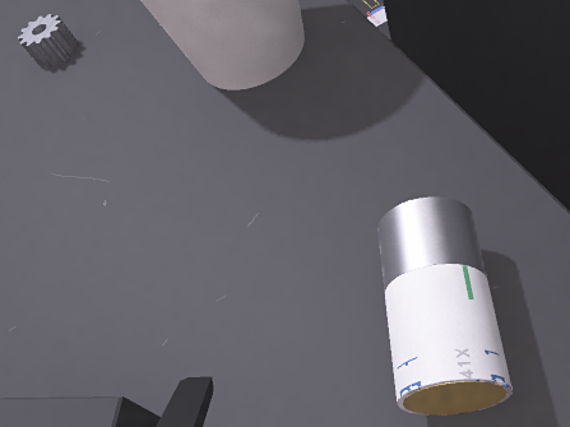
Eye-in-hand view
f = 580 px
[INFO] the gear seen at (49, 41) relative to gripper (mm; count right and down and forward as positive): [-177, -53, 236]
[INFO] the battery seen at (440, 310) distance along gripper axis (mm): 39
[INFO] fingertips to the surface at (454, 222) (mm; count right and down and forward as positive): [23, -11, 65]
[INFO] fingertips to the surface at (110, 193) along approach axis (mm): 151
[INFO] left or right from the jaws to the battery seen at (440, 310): right
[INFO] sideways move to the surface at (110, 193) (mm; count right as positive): -121
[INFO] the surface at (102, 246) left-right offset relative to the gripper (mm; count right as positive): -117
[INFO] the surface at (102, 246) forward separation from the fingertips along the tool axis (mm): 126
